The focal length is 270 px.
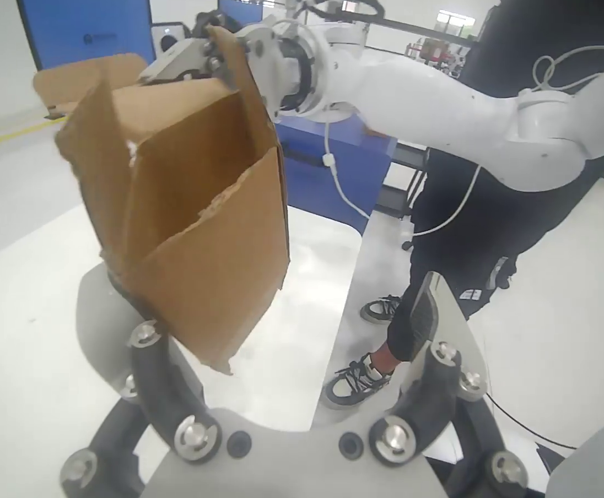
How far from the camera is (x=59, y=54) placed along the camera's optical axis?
223.6cm

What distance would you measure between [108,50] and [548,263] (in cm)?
454.9

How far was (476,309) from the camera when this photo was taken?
2.485ft

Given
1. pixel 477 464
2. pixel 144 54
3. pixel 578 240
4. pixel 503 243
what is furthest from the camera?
pixel 144 54

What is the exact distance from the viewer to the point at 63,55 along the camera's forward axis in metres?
2.273

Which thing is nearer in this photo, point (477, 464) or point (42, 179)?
point (477, 464)

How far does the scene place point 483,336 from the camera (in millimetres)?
1389

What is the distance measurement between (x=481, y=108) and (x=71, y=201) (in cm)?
214.0

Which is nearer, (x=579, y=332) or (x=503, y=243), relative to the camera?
(x=503, y=243)

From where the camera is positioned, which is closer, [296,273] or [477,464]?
[477,464]

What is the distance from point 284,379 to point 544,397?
153.4 cm

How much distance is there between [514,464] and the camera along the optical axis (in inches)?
2.36

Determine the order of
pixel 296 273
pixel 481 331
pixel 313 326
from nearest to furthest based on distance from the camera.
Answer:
1. pixel 313 326
2. pixel 296 273
3. pixel 481 331

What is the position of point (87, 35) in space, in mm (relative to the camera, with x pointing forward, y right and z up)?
(2406, -2087, 2091)

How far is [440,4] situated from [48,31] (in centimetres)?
639.2

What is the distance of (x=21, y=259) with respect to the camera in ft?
1.376

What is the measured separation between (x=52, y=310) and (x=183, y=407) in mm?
458

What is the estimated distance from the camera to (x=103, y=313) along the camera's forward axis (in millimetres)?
78

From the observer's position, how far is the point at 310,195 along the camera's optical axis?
70.6cm

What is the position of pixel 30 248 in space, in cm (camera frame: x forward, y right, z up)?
(44.1, -49.1, 0.3)

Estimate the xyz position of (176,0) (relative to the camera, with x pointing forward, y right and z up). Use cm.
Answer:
(312.0, -153.7, 305.8)

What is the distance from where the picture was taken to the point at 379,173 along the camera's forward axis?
2.087ft

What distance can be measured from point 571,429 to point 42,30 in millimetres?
4470
